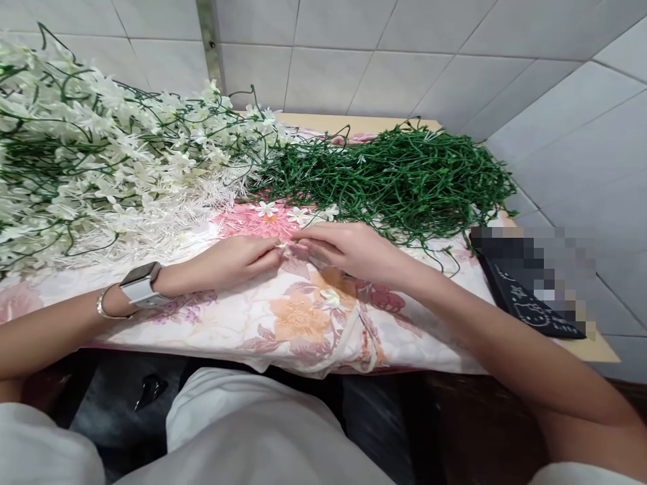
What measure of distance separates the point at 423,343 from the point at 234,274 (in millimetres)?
224

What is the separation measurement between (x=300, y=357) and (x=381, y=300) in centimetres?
12.4

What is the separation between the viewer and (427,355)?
26.2 centimetres

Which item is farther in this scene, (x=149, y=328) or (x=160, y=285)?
(x=149, y=328)

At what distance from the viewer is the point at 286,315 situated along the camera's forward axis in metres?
0.233

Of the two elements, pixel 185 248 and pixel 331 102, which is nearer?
pixel 185 248

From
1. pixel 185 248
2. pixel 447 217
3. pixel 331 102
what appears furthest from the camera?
pixel 331 102

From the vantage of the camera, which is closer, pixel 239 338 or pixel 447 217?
pixel 239 338

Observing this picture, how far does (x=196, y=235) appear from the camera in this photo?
0.250 meters

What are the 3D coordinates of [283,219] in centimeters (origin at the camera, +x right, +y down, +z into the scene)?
(-5.8, -4.4, 30.5)

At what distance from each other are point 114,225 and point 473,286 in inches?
17.37

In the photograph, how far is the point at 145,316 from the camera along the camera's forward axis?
185 millimetres

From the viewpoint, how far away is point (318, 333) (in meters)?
0.231

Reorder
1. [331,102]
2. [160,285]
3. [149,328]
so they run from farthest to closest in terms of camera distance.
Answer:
[331,102] → [149,328] → [160,285]

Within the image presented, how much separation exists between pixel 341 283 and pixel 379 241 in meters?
0.091

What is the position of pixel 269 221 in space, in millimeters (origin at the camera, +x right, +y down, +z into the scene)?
(-77, -41, 298)

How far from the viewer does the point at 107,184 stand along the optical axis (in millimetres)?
173

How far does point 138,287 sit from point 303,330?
17.4cm

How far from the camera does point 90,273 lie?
18.7cm

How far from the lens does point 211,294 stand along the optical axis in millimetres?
220

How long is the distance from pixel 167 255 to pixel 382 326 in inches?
10.72

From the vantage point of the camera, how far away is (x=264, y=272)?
0.253m

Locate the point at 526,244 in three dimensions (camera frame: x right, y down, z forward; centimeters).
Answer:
(25.4, 0.4, 37.1)
